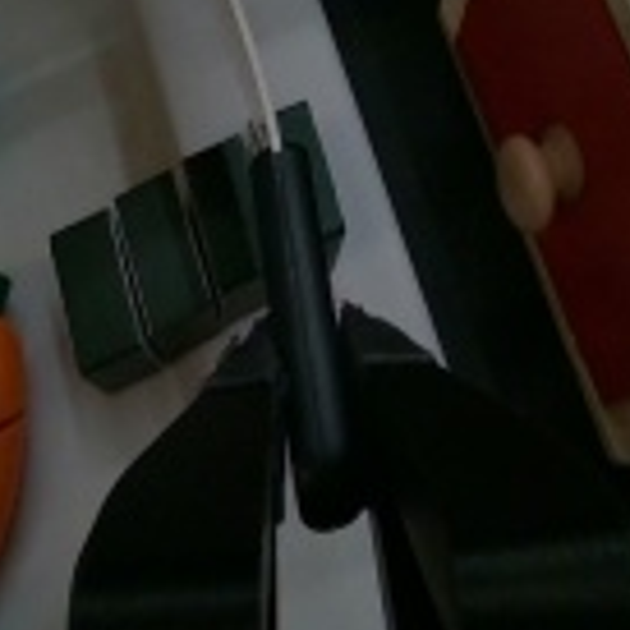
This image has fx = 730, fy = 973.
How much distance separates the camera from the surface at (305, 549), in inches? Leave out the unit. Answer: 10.0
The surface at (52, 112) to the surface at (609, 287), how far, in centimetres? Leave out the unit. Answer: 20.8
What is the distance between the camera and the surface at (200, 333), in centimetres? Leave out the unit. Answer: 24.8
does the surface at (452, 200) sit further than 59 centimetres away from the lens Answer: no
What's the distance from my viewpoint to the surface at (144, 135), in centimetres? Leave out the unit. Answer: 27.7
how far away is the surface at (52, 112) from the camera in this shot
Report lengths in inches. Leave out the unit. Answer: 10.9
